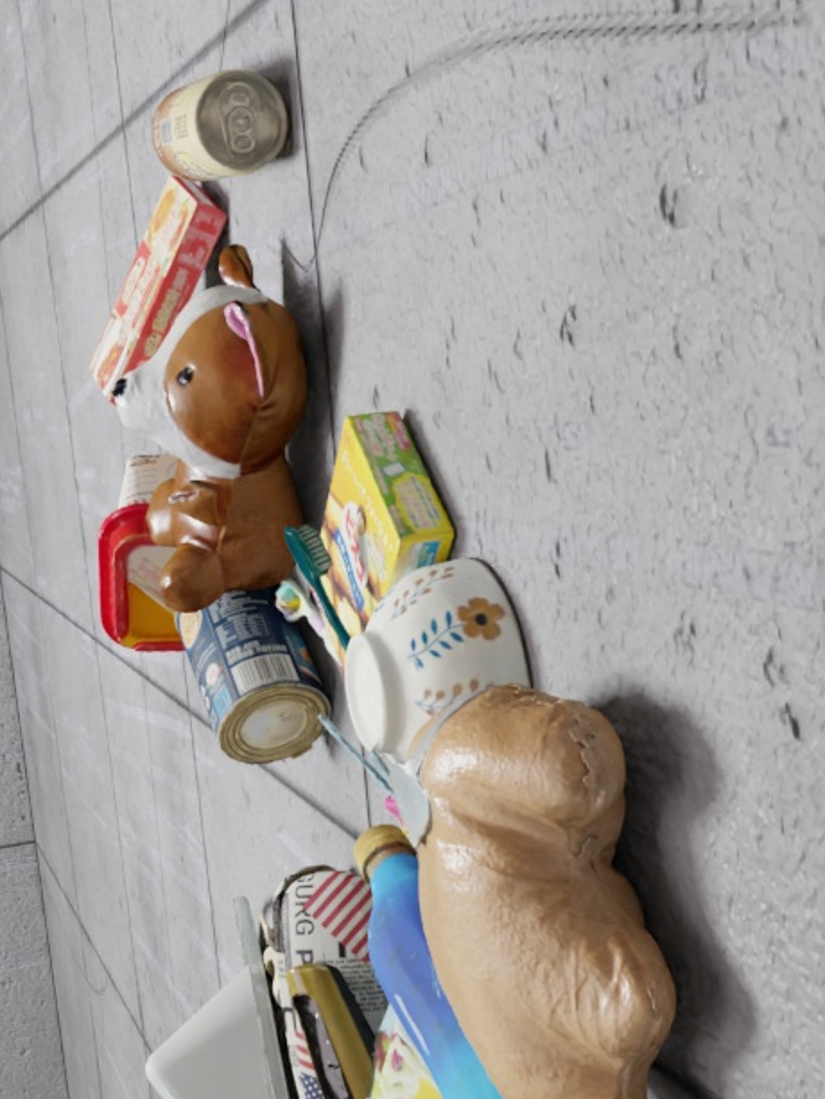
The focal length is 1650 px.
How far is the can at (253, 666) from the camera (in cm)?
105.3
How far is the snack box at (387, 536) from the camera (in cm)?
85.5
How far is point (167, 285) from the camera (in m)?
1.133
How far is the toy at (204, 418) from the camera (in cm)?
98.8
